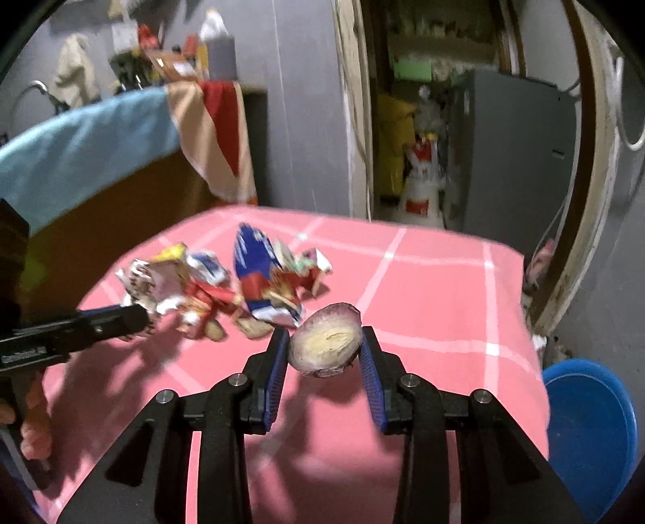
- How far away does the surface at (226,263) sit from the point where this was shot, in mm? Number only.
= 263
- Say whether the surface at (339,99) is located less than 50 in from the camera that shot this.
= Yes
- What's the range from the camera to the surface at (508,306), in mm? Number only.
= 160
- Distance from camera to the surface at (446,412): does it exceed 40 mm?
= Yes
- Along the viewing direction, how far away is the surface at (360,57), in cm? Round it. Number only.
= 42
